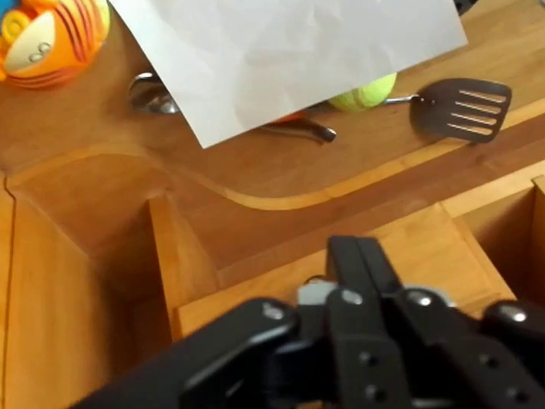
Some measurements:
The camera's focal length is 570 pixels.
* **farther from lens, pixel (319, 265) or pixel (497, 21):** Pixel (497, 21)
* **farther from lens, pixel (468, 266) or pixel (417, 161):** Pixel (417, 161)
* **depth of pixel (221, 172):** 21 in
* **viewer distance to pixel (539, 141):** 24 in
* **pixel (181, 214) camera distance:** 21 in
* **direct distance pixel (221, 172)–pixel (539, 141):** 13 in
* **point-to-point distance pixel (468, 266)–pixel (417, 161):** 9 in
